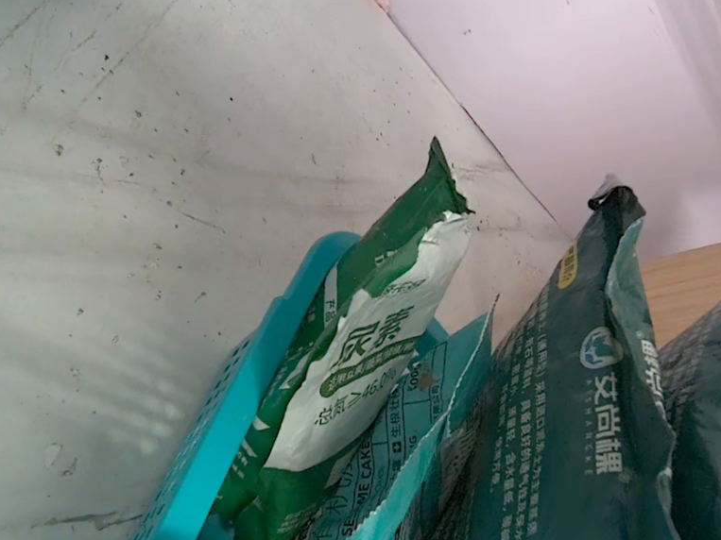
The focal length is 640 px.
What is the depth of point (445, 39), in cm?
57.2
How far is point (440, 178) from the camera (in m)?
0.29
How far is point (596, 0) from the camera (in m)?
0.52
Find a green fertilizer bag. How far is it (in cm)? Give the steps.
Pixel: (275, 477)
Edge pixels: (300, 324), (396, 381)
Size in pixels = √((396 − 300)² + (381 − 324)²) = 112 px
Real size ≈ 5.1 cm
Distance from the camera = focal length × real size / size in pixels = 640 × 5.1 / 112 = 29.1 cm
